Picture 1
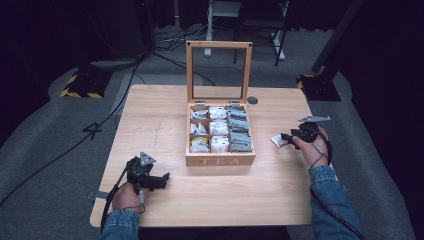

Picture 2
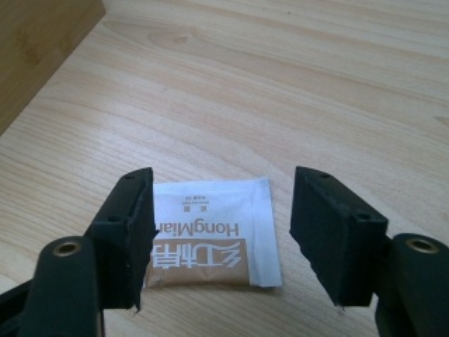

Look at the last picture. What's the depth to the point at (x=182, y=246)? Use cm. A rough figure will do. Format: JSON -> {"value_cm": 13}
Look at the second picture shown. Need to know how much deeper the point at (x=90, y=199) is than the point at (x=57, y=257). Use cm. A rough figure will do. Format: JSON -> {"value_cm": 9}
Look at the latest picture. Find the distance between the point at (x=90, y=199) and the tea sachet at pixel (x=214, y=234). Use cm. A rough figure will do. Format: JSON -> {"value_cm": 6}
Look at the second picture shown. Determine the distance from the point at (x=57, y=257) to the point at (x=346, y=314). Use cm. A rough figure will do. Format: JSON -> {"value_cm": 11}
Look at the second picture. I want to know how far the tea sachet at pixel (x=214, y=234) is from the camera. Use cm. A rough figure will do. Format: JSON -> {"value_cm": 14}
